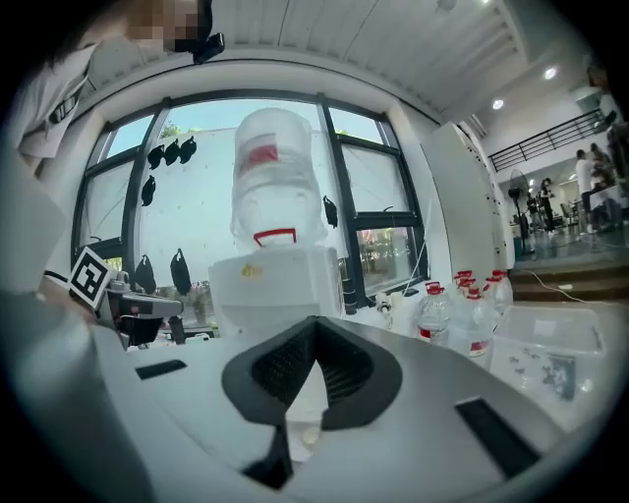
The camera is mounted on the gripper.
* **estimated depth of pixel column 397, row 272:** 143.4 centimeters
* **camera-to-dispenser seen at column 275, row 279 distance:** 27.8 centimeters
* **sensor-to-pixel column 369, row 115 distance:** 153.0 centimeters
